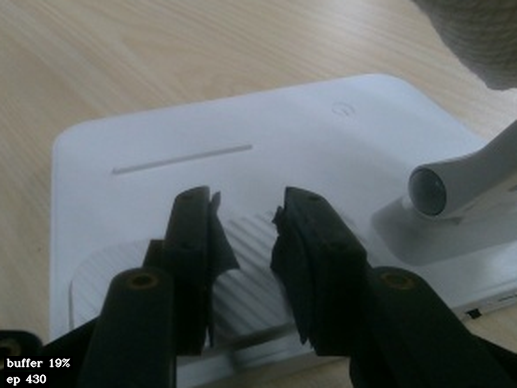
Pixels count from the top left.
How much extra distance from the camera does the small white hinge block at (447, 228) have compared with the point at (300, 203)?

about 3.0 cm

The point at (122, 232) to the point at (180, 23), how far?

about 18.7 cm

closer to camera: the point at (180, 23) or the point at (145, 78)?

the point at (145, 78)

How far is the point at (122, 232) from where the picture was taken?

about 12.5 cm

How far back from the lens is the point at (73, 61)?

about 21.9 cm

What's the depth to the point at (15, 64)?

about 21.3 cm

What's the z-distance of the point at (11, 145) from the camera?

about 16.8 cm

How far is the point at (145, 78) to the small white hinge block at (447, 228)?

about 16.9 cm

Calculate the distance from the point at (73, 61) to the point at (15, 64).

about 3.5 cm

